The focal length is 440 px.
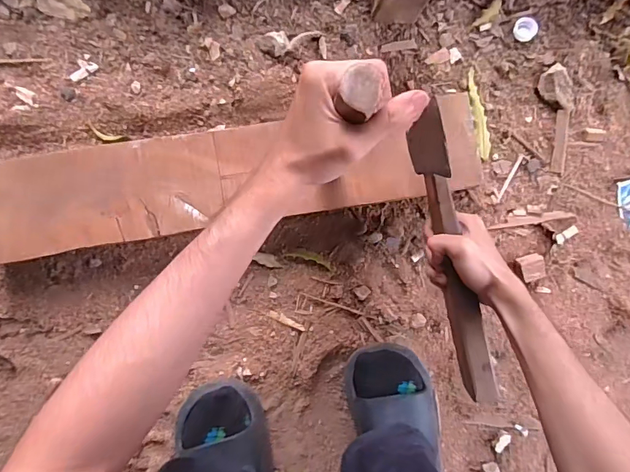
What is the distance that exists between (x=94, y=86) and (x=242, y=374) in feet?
1.368

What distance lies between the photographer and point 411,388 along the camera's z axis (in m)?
0.548

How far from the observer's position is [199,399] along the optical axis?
0.544 m

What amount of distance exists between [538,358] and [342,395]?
0.285 metres

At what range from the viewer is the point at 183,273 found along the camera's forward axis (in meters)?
0.321

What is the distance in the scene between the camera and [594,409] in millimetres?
355

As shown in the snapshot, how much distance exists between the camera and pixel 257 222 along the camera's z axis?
0.337 metres

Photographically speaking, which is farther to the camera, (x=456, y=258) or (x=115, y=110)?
(x=115, y=110)

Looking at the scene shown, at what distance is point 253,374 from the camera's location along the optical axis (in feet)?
1.907

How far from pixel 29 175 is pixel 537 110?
0.646m

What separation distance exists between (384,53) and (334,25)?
7.5 cm

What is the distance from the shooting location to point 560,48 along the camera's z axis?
595 millimetres

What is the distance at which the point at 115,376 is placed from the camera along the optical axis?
291 millimetres

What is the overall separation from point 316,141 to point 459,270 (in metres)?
0.235

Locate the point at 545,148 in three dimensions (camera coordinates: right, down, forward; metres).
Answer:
(0.325, -0.123, 0.600)

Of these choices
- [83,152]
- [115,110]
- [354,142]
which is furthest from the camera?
[115,110]

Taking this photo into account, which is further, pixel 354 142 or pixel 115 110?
pixel 115 110

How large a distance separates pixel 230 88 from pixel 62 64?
0.701 feet

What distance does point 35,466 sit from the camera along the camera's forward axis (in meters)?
0.270

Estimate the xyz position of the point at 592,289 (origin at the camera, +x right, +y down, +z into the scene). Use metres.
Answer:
(0.400, 0.078, 0.613)

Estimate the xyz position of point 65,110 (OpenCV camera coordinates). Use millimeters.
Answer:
(-315, -159, 567)

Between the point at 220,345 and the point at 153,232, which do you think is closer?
the point at 153,232

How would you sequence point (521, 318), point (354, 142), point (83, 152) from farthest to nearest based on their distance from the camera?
point (83, 152) > point (521, 318) > point (354, 142)
